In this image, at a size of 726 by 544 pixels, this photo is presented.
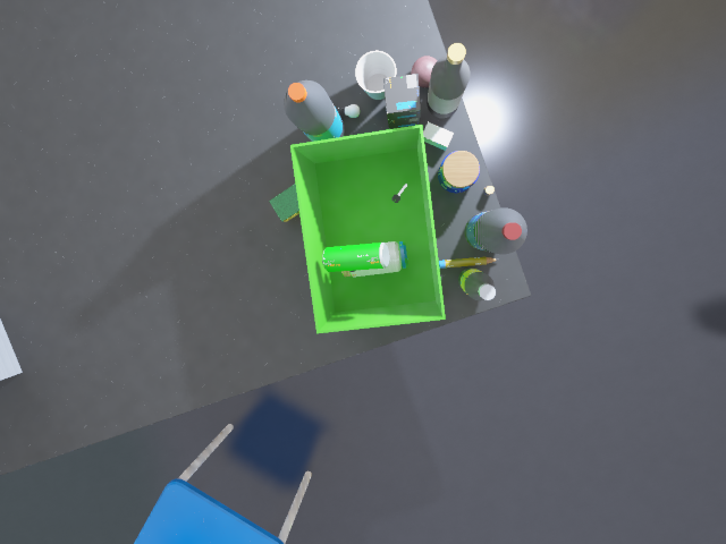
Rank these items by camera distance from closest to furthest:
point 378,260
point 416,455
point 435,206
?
1. point 378,260
2. point 435,206
3. point 416,455

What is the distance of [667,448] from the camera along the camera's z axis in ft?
5.773

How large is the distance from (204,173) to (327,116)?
1.378ft

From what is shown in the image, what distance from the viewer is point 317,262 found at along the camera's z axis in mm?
1001

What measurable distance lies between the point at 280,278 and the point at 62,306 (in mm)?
597

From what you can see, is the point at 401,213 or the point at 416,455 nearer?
the point at 401,213

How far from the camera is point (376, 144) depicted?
38.91 inches

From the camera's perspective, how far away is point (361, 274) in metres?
1.020

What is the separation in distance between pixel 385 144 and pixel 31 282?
1.004 m

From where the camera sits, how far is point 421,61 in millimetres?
1022

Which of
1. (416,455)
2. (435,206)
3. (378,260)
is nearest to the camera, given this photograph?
(378,260)

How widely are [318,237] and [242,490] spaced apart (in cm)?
139.9

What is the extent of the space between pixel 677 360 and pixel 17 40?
2325mm

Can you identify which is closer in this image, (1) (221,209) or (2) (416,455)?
(1) (221,209)

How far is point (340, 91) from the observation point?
1105mm

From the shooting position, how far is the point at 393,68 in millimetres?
1012

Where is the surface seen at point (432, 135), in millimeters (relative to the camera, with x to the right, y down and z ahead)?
(159, -311, 1048)

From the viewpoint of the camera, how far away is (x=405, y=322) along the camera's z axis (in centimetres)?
91.6

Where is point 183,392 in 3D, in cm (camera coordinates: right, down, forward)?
(-47.2, 31.7, 120.9)

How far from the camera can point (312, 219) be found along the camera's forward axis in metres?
1.010

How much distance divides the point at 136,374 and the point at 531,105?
158.3 cm

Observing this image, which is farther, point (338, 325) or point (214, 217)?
point (214, 217)

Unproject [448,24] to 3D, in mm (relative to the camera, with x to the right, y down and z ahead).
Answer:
(317, -917, 1703)
